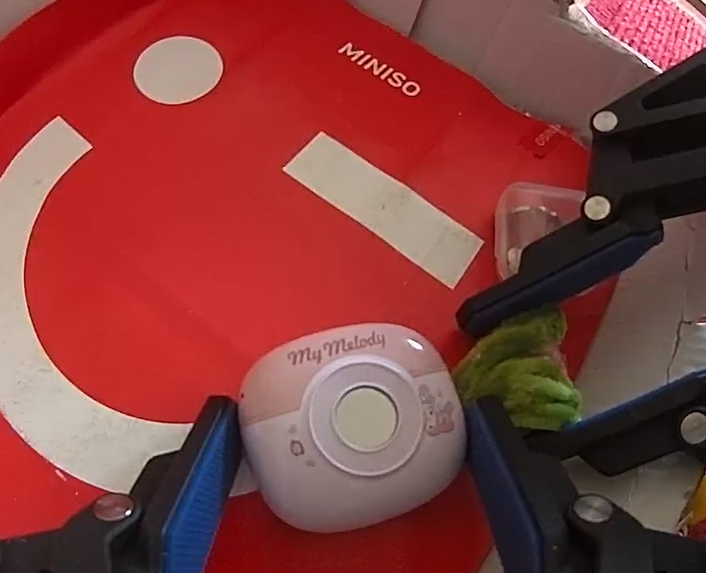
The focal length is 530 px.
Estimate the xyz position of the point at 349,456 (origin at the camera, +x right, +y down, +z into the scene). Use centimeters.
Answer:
(-0.1, 3.4, 10.2)

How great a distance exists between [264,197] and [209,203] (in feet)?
0.055

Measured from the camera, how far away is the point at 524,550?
0.074 m

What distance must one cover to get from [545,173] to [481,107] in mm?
36

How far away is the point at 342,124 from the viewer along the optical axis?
0.564 ft

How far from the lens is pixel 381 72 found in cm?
18.5

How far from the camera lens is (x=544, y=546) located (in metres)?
0.070

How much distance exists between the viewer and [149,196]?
0.480ft

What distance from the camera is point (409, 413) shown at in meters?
0.107

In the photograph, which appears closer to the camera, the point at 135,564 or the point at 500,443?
the point at 135,564

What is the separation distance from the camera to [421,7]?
188mm

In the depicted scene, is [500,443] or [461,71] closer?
[500,443]

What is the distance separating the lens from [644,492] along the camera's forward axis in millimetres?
104

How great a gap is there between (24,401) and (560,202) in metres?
0.165

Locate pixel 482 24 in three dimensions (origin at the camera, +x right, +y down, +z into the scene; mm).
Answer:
(50, -100, 179)

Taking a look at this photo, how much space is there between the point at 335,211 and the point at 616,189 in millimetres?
81

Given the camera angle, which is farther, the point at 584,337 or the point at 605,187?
the point at 584,337

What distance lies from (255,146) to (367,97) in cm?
4.6

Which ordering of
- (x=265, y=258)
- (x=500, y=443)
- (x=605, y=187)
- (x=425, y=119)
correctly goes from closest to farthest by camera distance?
1. (x=500, y=443)
2. (x=605, y=187)
3. (x=265, y=258)
4. (x=425, y=119)

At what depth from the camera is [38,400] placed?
0.116m

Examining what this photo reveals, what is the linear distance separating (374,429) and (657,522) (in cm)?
6.9

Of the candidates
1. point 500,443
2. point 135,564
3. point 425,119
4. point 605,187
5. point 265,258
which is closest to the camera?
point 135,564

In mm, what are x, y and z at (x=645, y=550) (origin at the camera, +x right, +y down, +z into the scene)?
(44, 40, 64)
